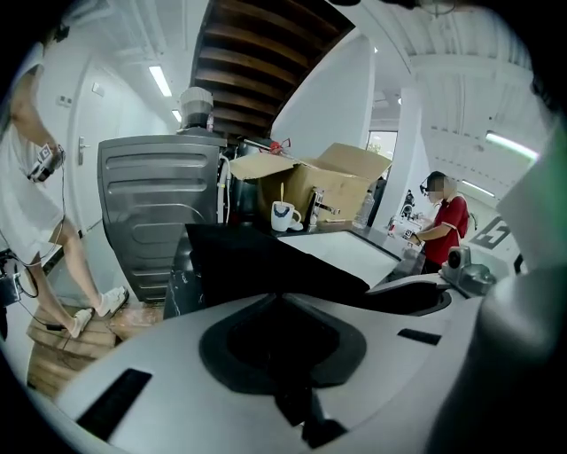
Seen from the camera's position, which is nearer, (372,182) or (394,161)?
(372,182)

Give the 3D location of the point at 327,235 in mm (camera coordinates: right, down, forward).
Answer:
(194, 38, 561)

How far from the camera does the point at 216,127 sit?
1.743 meters

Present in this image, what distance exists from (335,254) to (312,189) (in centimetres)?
29.9

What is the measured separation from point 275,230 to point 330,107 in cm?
145.7

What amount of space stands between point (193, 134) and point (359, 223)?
59.36 inches

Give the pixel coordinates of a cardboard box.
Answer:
(328,182)

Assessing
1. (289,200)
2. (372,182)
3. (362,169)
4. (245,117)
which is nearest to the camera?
(289,200)

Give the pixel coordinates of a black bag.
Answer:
(257, 262)

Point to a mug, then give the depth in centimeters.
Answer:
[283, 215], 44.3 centimeters

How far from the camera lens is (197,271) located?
222 millimetres

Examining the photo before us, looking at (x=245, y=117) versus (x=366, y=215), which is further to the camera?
(x=245, y=117)

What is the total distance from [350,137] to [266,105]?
1.451 meters

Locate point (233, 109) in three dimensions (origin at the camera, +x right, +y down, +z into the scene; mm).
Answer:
(-730, -1755, 1556)

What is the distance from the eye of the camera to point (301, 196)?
1.865 ft

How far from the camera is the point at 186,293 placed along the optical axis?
0.174 metres

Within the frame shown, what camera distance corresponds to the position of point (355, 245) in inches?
20.17

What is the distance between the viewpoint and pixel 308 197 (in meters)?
0.578

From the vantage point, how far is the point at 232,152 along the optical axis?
5.762ft

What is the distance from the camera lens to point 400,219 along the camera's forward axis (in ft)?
3.675
